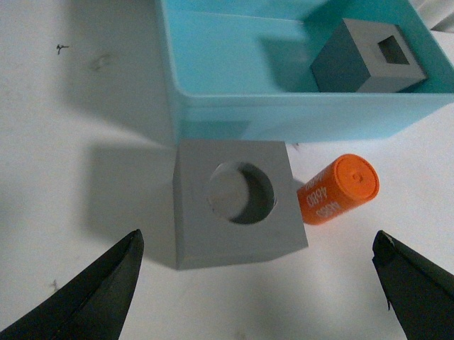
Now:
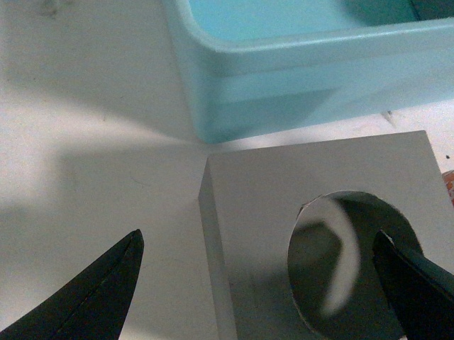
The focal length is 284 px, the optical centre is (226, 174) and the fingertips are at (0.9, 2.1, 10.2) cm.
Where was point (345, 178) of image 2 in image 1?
[241, 156]
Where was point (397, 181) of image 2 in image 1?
[266, 160]
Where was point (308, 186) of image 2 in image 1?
[223, 156]
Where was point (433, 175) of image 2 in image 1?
[285, 160]
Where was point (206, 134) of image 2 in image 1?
[181, 142]
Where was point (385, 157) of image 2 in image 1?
[261, 149]
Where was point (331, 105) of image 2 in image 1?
[255, 130]
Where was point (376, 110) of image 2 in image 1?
[288, 142]
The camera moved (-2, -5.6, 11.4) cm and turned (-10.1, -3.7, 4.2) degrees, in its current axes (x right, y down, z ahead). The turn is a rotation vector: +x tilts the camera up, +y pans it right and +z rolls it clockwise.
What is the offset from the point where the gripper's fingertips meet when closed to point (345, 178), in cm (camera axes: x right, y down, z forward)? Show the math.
Same point in image 1: (241, 156)
Lens distortion: small
Without the rotation = (241, 156) rotated by (10.1, 3.7, -4.2) degrees = (257, 103)
Shift in x = 257 − 345 = -88 px
Pixels from centre = 257 − 226 = 31 px
Depth = (focal length × move right − pixels from centre × move ahead) / shift = (284 × (-2) − 31 × 11.4) / (-88) = (-568 − 353.4) / (-88) = -921.4 / (-88) = 10.5 cm
Right of the camera = (x − centre x) × depth / focal length = (345 − 226) × 10.5 / 284 = 4.4 cm
Down from the camera = (y − centre y) × depth / focal length = (178 − 174) × 10.5 / 284 = 0.1 cm
From the fingertips = (right, down, depth) − fingertips = (4.4, 0.1, 10.5) − (0.9, 2.1, 10.2) = (3.5, -2.0, 0.3) cm
Between the fingers? maybe
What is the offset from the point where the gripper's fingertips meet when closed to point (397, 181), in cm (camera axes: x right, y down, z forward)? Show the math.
Same point in image 1: (266, 160)
Lens distortion: small
Without the rotation = (266, 160) rotated by (10.1, 3.7, -4.2) degrees = (283, 105)
Shift in x = 283 − 397 = -114 px
Pixels from centre = 283 − 226 = 57 px
Depth = (focal length × move right − pixels from centre × move ahead) / shift = (284 × (-2) − 57 × 11.4) / (-114) = (-568 − 649.8) / (-114) = -1217.8 / (-114) = 10.7 cm
Right of the camera = (x − centre x) × depth / focal length = (397 − 226) × 10.7 / 284 = 6.4 cm
Down from the camera = (y − centre y) × depth / focal length = (181 − 174) × 10.7 / 284 = 0.3 cm
From the fingertips = (right, down, depth) − fingertips = (6.4, 0.3, 10.7) − (0.9, 2.1, 10.2) = (5.5, -1.8, 0.5) cm
Between the fingers? no
